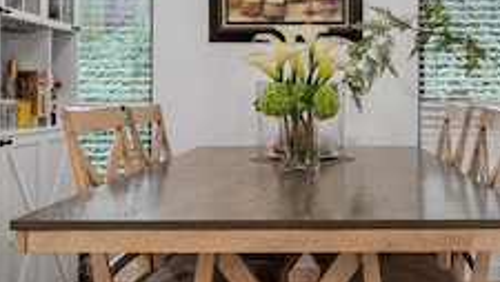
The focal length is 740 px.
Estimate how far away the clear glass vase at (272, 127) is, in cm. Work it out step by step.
Endpoints: (257, 119), (344, 119)
Real size ≈ 30.1 cm
Size in pixels = 344 - 257 = 87 px
Distance = focal length · real size / size in pixels = 740 · 30.1 / 87 = 256.0 cm
